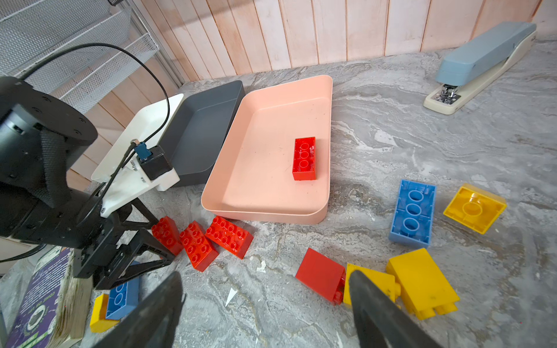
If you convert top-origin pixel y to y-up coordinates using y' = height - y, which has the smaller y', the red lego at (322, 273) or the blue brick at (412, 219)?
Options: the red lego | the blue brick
the red lego

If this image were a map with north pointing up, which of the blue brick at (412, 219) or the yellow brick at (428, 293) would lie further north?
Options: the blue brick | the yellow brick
the blue brick

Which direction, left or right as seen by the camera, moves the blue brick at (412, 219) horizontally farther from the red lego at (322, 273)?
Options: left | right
right

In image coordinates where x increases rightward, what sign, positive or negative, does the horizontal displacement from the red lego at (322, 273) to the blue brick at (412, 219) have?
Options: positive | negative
positive

